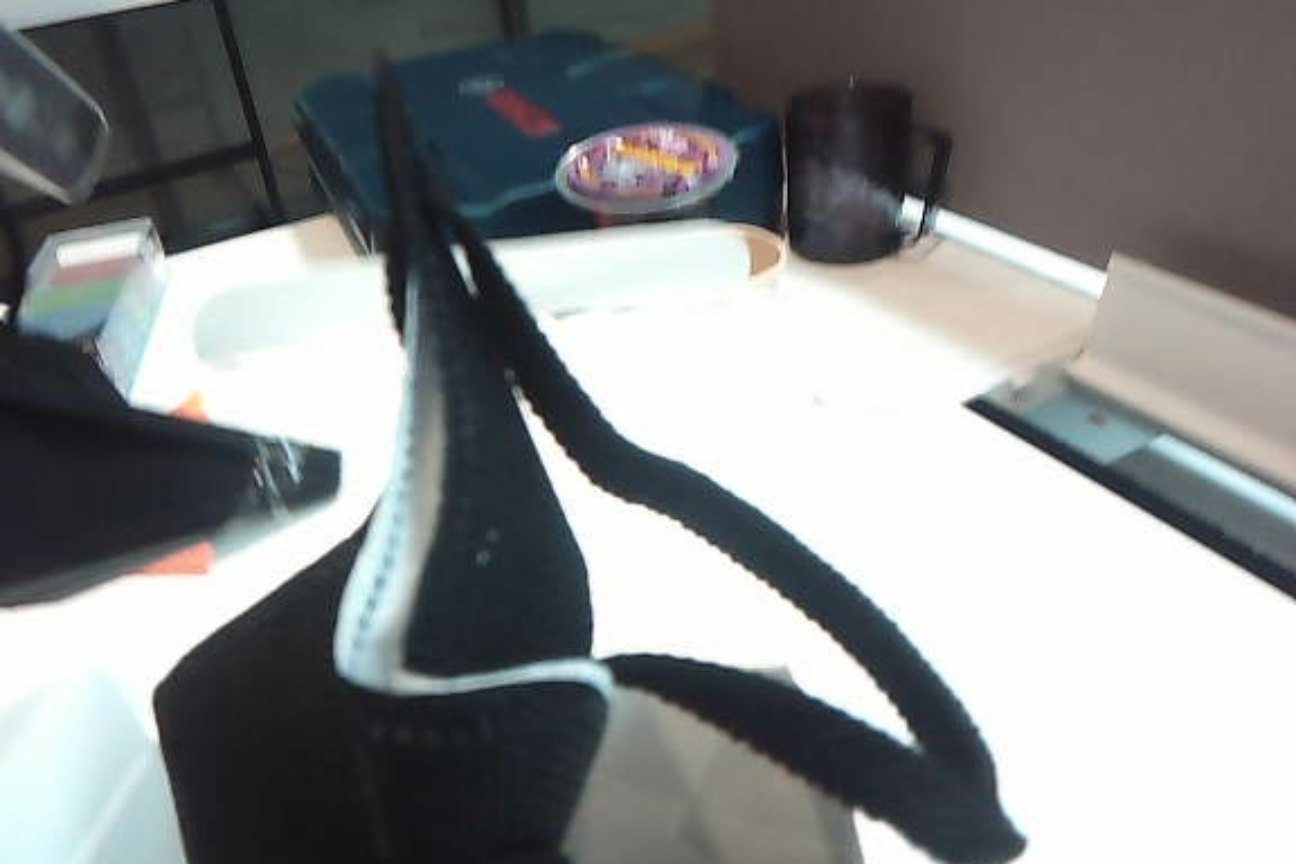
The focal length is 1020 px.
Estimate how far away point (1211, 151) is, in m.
0.493
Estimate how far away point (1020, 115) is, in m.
0.587
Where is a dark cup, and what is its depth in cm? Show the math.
Location: (853, 133)
Edges: (864, 83), (872, 256)
Span in the image = √((872 - 864)² + (256 - 83)²) = 173 px
Real span ≈ 11.3 cm
Distance from the camera = focal length · real span / span in the image = 1020 · 11.3 / 173 = 66.6 cm
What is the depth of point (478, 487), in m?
0.088
